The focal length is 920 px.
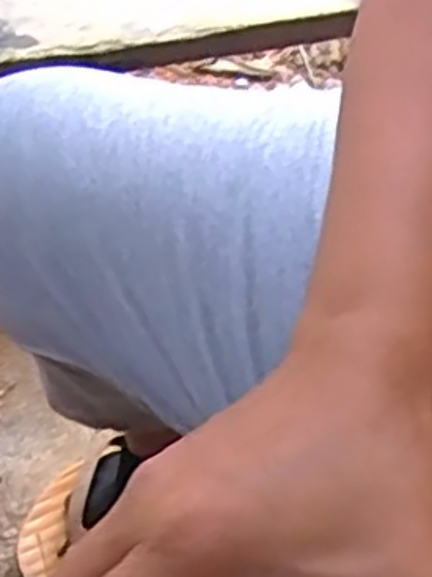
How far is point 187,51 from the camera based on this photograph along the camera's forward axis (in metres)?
0.89

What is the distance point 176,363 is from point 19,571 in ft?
1.61

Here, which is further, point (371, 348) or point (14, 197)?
point (14, 197)

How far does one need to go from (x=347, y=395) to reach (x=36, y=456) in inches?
28.87

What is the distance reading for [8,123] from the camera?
47.2 cm

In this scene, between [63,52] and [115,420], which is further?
[63,52]

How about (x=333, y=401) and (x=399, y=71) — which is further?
(x=399, y=71)

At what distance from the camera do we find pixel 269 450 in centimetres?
24.1

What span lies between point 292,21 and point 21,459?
0.52 metres

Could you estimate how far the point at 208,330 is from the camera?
0.45m

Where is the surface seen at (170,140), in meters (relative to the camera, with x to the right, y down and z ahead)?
(-0.023, -0.074, 0.456)

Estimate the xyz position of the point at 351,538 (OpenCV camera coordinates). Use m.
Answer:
(0.032, 0.060, 0.226)

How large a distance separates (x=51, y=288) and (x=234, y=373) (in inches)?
4.35

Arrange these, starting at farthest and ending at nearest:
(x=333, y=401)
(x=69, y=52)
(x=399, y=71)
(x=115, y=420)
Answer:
(x=69, y=52) → (x=115, y=420) → (x=399, y=71) → (x=333, y=401)

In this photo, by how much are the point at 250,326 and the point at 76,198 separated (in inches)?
4.31

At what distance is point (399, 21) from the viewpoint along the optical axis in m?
0.35

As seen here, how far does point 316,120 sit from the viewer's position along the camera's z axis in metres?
0.46

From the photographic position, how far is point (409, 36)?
348 millimetres

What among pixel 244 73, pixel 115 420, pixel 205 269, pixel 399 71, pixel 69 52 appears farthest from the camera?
pixel 244 73

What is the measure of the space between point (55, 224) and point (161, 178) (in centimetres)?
6.0

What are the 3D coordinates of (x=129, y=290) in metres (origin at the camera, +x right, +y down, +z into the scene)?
(-0.043, 0.001, 0.458)

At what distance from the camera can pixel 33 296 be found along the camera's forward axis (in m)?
0.50

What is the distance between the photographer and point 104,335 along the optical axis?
47.8 centimetres
